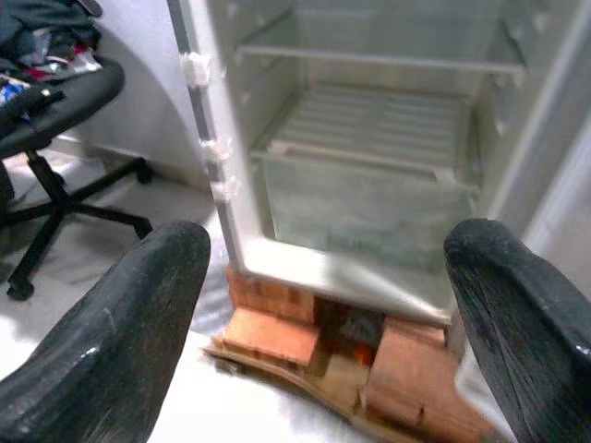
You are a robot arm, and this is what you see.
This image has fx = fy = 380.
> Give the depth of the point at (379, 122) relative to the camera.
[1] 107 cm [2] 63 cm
[2]
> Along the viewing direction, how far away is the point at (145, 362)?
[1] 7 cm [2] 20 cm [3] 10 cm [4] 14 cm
[1]
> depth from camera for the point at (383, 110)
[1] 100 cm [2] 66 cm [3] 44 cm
[2]
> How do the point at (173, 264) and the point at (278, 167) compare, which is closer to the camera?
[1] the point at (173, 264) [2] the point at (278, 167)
[1]
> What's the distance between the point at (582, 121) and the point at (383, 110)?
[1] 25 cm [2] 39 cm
[2]
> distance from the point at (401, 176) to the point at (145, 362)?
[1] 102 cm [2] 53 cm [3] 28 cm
[2]
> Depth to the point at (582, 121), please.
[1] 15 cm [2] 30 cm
[2]
